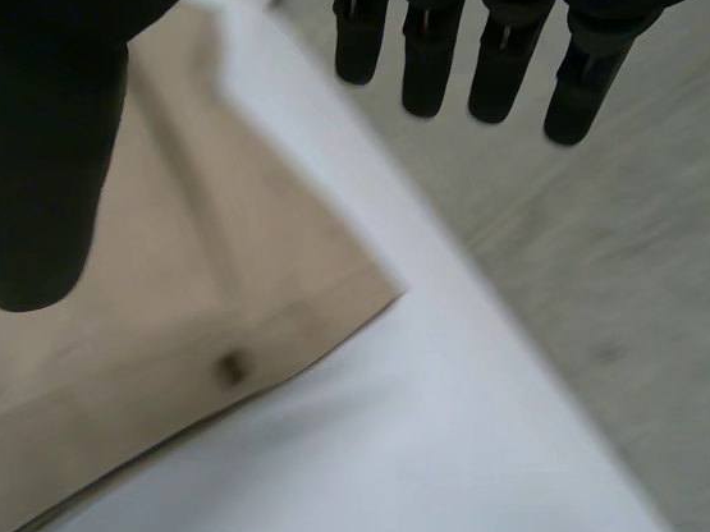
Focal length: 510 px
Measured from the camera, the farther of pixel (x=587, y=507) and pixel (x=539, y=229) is pixel (x=539, y=229).
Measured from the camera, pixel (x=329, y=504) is 29.0cm away.
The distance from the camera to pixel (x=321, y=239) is 47.0cm.
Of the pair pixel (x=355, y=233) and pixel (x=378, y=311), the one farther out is pixel (x=355, y=233).
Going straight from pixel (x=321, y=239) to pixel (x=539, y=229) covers 30.6cm.
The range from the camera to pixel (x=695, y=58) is 52.6cm.
